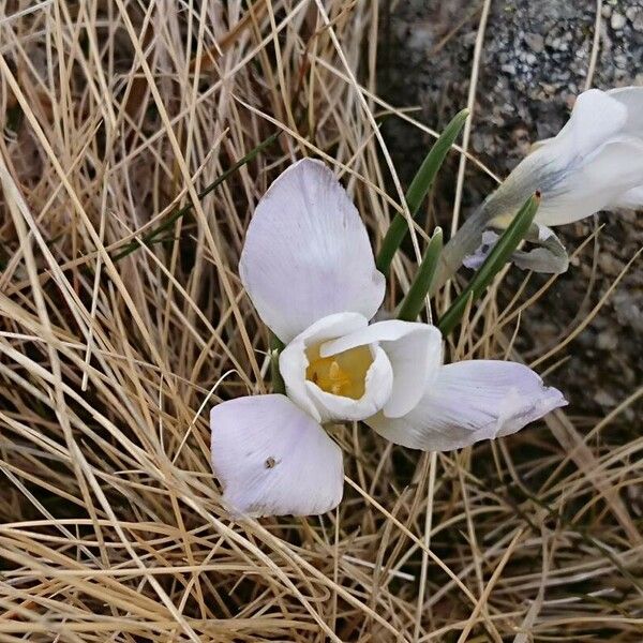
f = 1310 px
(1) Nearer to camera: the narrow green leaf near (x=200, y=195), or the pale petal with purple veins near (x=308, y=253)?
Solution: The pale petal with purple veins.
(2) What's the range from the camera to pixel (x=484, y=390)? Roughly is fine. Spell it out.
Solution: Two hundred twenty-eight millimetres.
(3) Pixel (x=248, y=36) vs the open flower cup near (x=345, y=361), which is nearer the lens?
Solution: The open flower cup near (x=345, y=361).
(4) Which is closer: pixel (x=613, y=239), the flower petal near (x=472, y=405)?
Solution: The flower petal near (x=472, y=405).
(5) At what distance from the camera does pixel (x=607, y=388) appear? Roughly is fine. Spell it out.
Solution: Three hundred twenty-one millimetres.
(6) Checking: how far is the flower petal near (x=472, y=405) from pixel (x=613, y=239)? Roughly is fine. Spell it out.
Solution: Ninety-three millimetres.
